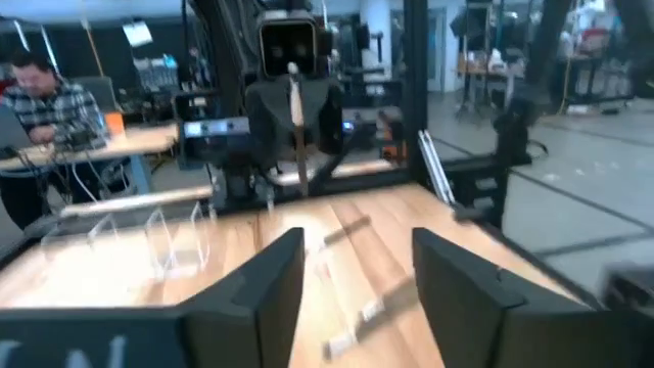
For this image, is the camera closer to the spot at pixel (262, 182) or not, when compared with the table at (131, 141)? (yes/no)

yes

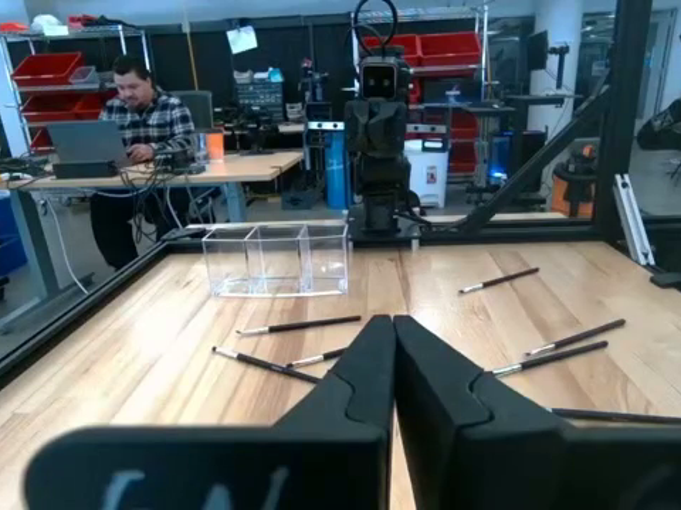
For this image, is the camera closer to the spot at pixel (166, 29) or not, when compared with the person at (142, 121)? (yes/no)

no

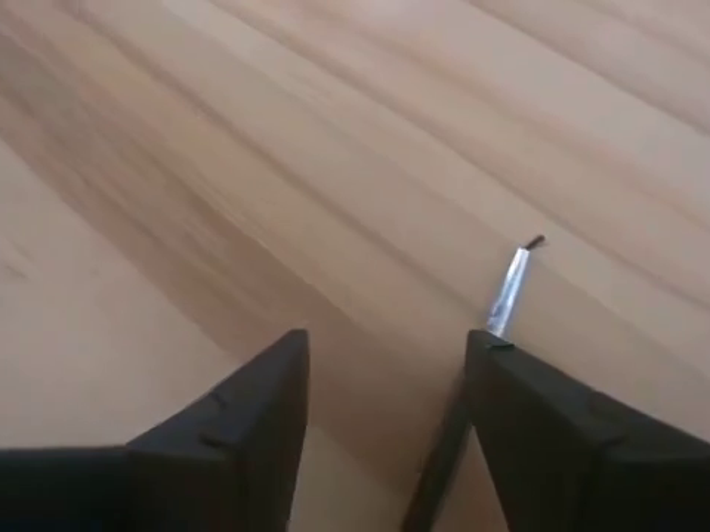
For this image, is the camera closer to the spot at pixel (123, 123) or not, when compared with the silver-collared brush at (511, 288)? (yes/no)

no

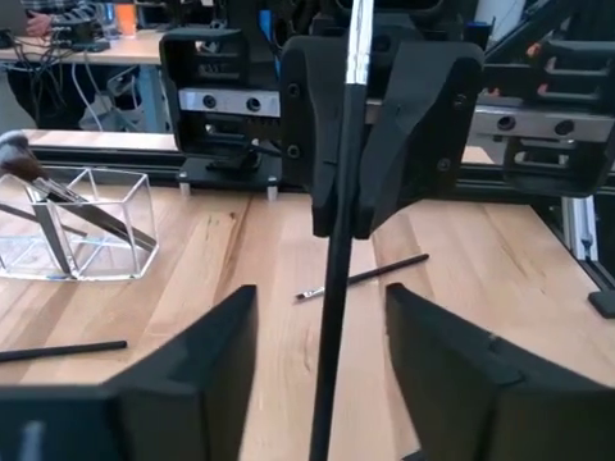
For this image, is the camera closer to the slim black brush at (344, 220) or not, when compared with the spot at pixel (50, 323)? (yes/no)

yes

